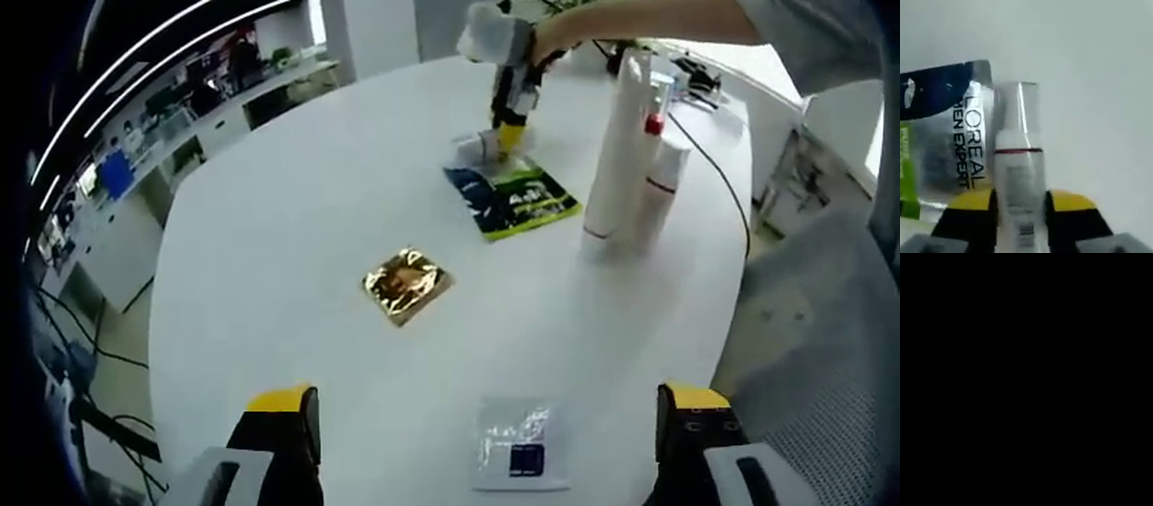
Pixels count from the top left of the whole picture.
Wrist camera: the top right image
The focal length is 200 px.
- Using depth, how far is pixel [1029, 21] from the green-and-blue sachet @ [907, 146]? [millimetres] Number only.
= 137
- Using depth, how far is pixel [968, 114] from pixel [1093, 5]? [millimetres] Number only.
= 147
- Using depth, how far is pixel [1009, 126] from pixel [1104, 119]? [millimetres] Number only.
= 71
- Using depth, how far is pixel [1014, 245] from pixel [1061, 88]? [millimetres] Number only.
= 109
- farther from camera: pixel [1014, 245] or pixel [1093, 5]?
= pixel [1093, 5]
